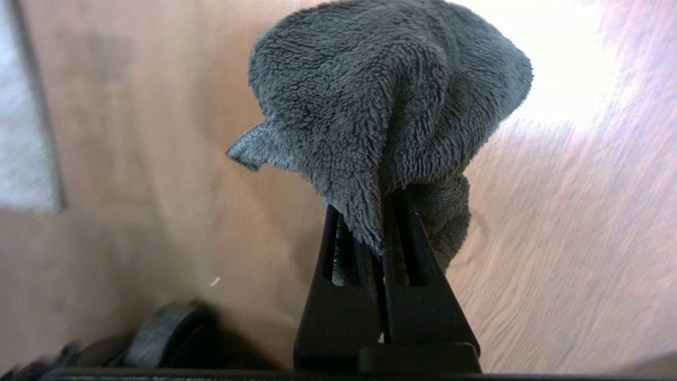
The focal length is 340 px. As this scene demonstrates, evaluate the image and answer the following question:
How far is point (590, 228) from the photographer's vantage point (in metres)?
0.369

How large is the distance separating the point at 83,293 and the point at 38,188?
227 millimetres

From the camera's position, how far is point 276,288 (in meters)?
0.511

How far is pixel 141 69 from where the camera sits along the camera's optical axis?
43.7cm

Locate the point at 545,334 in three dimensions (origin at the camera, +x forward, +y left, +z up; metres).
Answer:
(0.430, -0.275, -0.191)

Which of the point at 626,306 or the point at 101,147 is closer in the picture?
the point at 626,306

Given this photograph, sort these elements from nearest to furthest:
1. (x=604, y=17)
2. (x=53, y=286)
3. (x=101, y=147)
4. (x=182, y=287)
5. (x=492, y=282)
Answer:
1. (x=604, y=17)
2. (x=492, y=282)
3. (x=101, y=147)
4. (x=182, y=287)
5. (x=53, y=286)

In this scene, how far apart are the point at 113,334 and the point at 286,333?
15.46 inches

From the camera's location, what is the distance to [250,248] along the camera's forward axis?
0.496 meters

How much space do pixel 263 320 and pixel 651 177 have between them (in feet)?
1.759

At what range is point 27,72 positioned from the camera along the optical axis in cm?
47.5

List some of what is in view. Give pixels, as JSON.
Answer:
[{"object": "cloth", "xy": [381, 106]}]

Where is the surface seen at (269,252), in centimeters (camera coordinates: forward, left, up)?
(49.0, 9.5, -9.3)

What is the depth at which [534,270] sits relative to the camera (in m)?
0.402

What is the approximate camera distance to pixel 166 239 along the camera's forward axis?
1.754 feet

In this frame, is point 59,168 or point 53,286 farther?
point 53,286

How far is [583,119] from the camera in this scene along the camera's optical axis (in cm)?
33.3

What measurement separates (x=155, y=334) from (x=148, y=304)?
165mm
